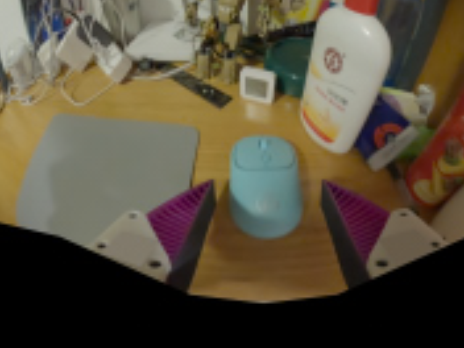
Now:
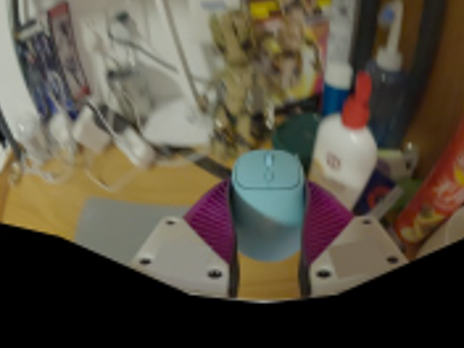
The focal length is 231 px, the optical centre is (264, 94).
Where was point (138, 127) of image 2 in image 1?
[122, 43]
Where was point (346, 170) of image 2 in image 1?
[350, 70]
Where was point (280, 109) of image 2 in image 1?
[278, 31]
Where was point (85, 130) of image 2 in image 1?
[67, 43]
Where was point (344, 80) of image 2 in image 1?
hidden
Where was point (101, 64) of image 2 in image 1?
out of view
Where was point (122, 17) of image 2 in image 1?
out of view
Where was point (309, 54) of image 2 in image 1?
out of view
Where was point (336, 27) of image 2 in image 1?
out of view
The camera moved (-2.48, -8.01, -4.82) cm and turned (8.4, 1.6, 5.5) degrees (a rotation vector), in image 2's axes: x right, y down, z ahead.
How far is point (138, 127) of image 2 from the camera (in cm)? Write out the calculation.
Same point in image 1: (122, 43)
Lens distortion: too large to triangulate
Depth ≈ 41.4 cm
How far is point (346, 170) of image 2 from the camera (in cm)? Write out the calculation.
Same point in image 1: (350, 70)
Lens distortion: too large to triangulate
Depth ≈ 23.0 cm
